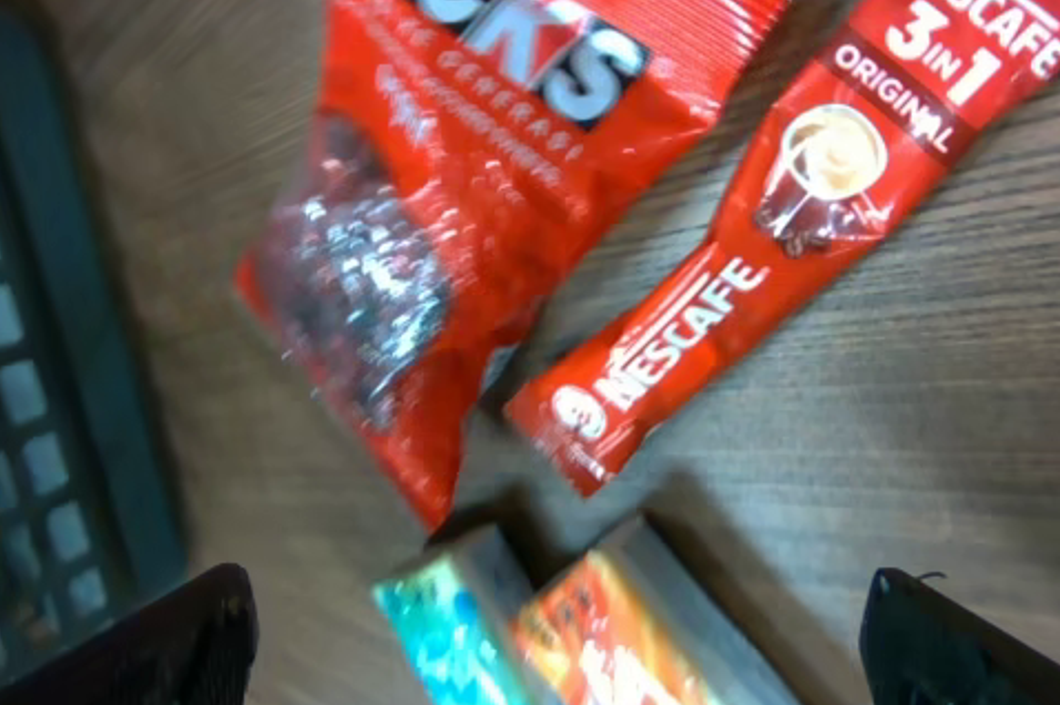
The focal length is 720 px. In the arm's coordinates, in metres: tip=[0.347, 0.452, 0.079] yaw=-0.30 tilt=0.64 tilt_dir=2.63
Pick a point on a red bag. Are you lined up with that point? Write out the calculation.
Red bag: pixel (981, 14)
Where the gripper would land if lowered vertically: (789, 398)
Offset right in the picture: about 0.028 m
Offset up in the picture: about 0.077 m
Picture right, in the arm's axes = (cos(yaw), sin(yaw)) = (cos(-0.30), sin(-0.30)) = (0.955, -0.296)
Picture up, in the arm's axes = (-sin(yaw), cos(yaw)) = (0.296, 0.955)
Move = offset right * picture right + offset up * picture up = 0.028 * (0.955, -0.296) + 0.077 * (0.296, 0.955) = (0.050, 0.065) m
Goal = tip + move = (0.347, 0.452) + (0.050, 0.065) = (0.397, 0.517) m
Distance to move = sqrt(0.050^2 + 0.065^2) = 0.082 m
Lined up (within 0.02 m)? 0.082 >= 0.02, so no
